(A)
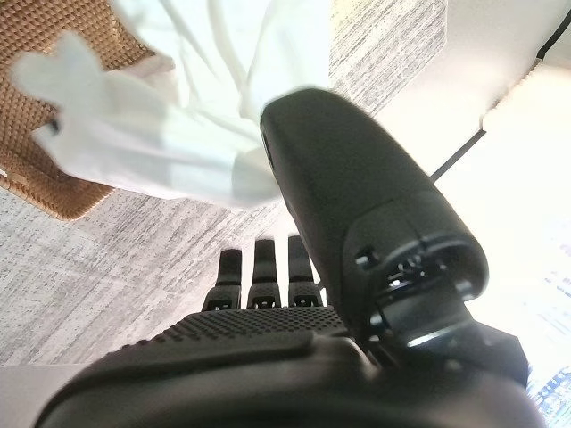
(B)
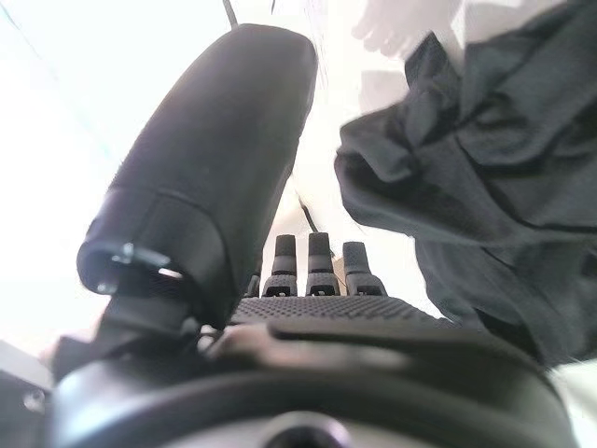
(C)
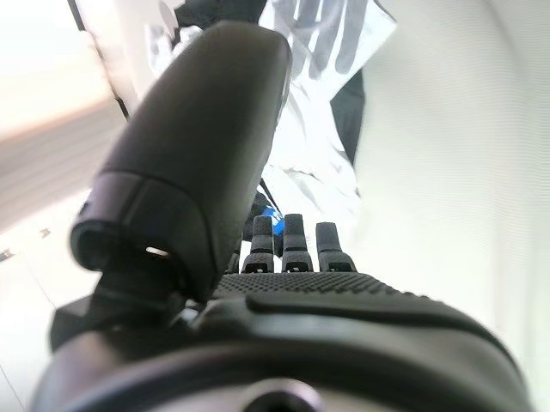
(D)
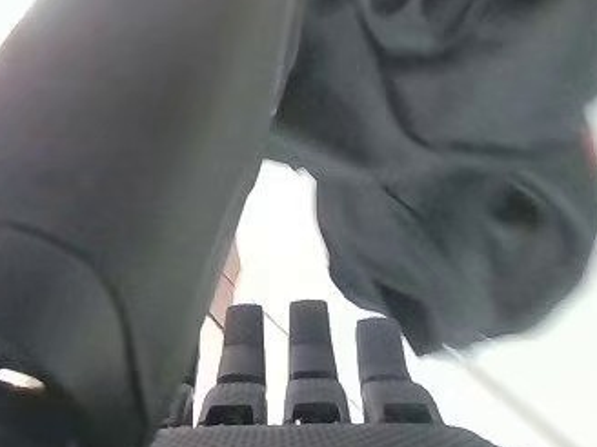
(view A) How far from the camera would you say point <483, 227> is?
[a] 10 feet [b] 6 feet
[b]
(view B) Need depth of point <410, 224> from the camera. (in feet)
1 foot
